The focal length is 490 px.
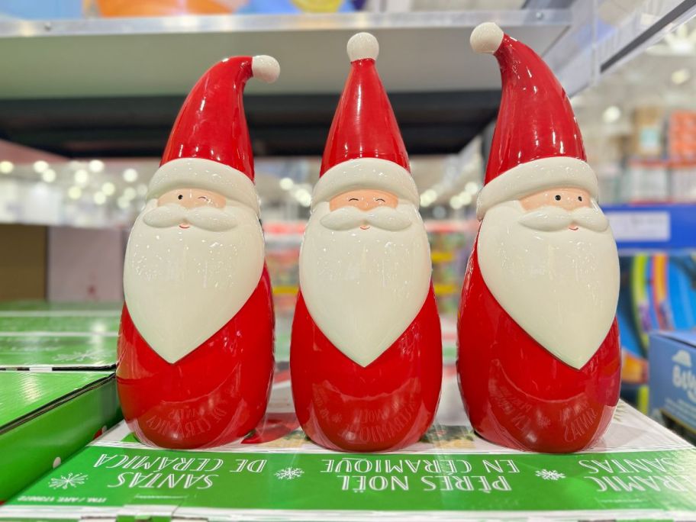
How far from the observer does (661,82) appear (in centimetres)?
310

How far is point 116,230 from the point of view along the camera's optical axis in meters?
1.73

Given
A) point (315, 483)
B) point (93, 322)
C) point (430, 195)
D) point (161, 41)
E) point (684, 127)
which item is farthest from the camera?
point (430, 195)

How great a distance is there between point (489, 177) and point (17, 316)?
1070 mm

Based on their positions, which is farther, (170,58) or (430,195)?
(430,195)

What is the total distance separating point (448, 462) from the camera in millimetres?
501

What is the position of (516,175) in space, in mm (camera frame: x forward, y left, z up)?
(561, -191, 97)

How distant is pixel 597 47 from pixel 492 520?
655mm

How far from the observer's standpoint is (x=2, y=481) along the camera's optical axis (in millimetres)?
424

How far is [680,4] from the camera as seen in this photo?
22.1 inches

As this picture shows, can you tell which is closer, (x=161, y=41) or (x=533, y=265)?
(x=533, y=265)

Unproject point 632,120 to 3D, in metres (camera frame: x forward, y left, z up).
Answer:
(2.36, -1.36, 0.67)

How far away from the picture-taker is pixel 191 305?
532 millimetres

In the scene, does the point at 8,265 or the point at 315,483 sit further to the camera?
the point at 8,265

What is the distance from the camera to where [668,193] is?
2.26 metres

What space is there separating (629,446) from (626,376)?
0.63 metres

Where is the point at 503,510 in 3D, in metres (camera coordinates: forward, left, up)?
(0.40, -0.12, -0.20)

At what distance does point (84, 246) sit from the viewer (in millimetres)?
1625

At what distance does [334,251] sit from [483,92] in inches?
24.4

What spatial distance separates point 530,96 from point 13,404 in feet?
2.11

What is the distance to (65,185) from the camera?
575 cm

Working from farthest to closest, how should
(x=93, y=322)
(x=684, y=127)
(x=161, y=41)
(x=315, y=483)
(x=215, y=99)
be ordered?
(x=684, y=127) > (x=93, y=322) > (x=161, y=41) > (x=215, y=99) > (x=315, y=483)

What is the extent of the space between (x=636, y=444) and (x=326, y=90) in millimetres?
782
